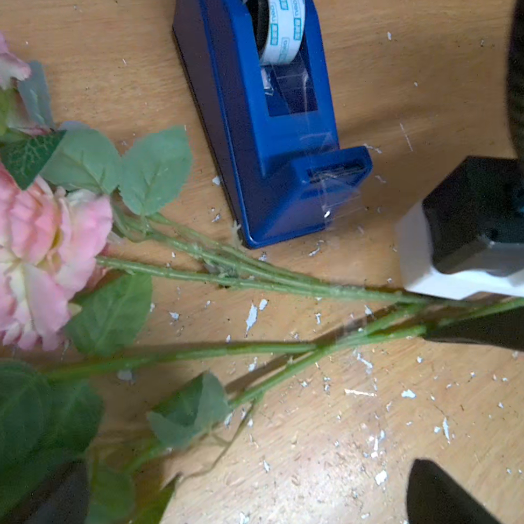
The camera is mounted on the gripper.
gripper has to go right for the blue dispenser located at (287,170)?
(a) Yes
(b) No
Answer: a
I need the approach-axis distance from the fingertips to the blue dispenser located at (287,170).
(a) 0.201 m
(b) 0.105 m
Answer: b
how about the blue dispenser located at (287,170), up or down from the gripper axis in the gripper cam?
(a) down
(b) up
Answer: b
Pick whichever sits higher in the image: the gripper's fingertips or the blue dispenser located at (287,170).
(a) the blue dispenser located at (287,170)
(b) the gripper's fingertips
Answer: a
